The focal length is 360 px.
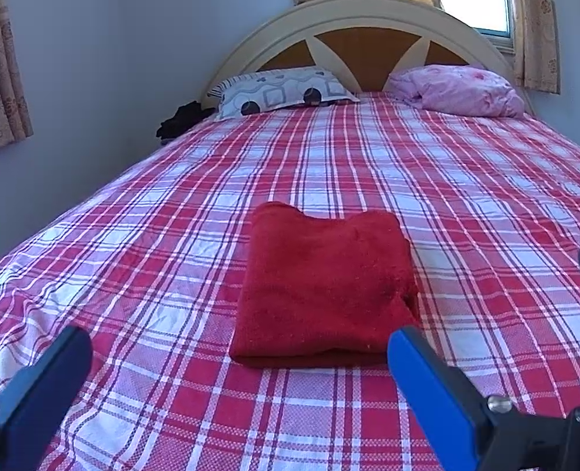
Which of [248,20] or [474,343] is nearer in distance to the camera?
[474,343]

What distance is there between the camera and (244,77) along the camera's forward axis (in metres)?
1.462

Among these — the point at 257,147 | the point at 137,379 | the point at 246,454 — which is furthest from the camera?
the point at 257,147

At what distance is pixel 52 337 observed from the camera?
0.338 meters

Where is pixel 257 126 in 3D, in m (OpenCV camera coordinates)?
(-0.108, -0.379, 1.194)

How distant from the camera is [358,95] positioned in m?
1.653

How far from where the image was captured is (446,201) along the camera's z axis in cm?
61.1

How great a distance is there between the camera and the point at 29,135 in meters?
1.122

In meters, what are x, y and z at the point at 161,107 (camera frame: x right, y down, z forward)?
(-0.762, -0.778, 1.964)

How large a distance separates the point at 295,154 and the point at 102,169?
1.285 m

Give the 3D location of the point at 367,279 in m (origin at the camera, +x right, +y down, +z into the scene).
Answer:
(0.080, 0.044, 0.359)

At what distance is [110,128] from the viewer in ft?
5.641

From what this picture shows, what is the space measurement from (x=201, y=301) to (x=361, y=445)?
249 mm

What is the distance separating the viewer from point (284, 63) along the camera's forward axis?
5.698ft

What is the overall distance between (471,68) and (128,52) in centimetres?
191.1

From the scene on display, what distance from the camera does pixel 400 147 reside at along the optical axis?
90.5 cm

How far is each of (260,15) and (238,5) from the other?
136 millimetres

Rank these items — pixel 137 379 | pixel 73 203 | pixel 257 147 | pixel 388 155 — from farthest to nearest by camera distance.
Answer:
pixel 73 203 → pixel 257 147 → pixel 388 155 → pixel 137 379

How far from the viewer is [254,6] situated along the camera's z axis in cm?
164.5

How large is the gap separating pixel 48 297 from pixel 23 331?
0.238 feet

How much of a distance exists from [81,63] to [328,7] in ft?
4.249

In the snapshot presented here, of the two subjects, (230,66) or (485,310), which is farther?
(230,66)
